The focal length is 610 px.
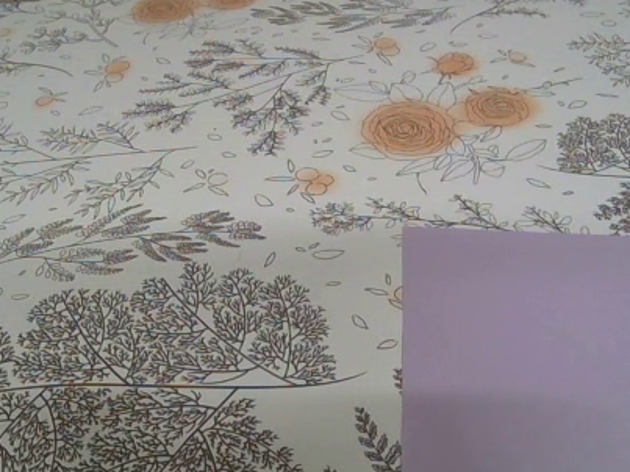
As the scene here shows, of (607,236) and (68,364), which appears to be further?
(607,236)

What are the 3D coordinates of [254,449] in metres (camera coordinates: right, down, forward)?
(-0.018, 0.061, 0.170)

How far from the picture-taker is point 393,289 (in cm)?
21.1

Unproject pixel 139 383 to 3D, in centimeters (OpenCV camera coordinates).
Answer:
(-5.6, 4.7, 18.6)

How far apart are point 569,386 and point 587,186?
92 mm

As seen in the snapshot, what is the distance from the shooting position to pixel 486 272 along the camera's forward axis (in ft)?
0.71

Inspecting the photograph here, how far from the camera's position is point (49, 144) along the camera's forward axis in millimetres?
277

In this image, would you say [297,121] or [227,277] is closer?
[227,277]

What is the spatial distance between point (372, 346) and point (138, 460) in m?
0.08

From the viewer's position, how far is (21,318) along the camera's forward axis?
0.20m

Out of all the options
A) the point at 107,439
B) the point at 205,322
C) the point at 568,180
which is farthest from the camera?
the point at 568,180

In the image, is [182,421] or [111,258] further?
[111,258]

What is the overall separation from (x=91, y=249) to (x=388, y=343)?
0.387 ft

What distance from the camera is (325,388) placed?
184 mm

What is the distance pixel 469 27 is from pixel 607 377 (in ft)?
0.69

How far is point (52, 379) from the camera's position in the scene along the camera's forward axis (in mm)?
188

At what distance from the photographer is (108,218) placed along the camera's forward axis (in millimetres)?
240

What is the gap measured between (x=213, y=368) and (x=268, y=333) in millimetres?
21

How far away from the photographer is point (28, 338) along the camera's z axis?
0.652ft

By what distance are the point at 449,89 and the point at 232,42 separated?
119mm

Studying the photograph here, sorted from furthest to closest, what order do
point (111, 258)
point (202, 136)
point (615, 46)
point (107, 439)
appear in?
point (615, 46), point (202, 136), point (111, 258), point (107, 439)

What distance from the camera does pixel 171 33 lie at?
1.131ft

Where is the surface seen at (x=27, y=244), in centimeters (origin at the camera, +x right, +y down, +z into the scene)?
(-11.4, 0.3, 23.1)
